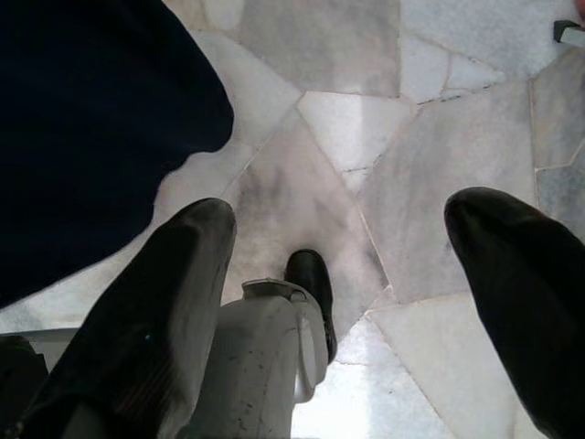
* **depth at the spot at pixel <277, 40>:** 0.622m
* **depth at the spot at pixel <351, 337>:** 0.617m
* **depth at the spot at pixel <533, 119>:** 0.588m
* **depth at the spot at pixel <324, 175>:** 0.615m
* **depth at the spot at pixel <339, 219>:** 0.613m
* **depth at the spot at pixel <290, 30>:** 0.619m
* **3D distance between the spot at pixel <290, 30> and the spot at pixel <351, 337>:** 0.524m
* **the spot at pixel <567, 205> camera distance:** 0.587m
